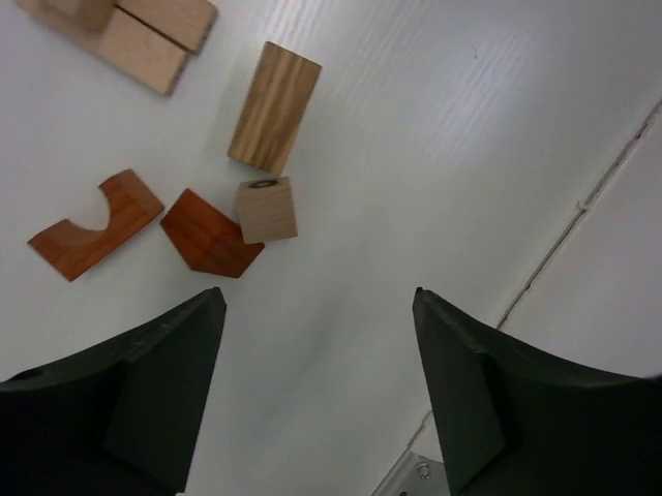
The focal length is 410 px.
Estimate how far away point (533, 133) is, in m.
0.253
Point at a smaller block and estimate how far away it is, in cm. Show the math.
Location: (265, 202)
Edge pixels: (238, 214), (294, 206)
Size in the image = sqrt((294 - 238)^2 + (214 - 206)^2) = 57 px
True size: about 3.0 cm
Depth = focal length * true size / size in the image = 410 * 3.0 / 57 = 21.6 cm
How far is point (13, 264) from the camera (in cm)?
24.1
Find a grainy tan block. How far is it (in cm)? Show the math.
Location: (286, 76)
Edge pixels: (252, 164), (294, 54)
Size in the image = sqrt((294 - 252)^2 + (164 - 54)^2) = 118 px
True size: about 5.8 cm
Depth = focal length * true size / size in the image = 410 * 5.8 / 118 = 20.2 cm
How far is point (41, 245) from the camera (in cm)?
21.3
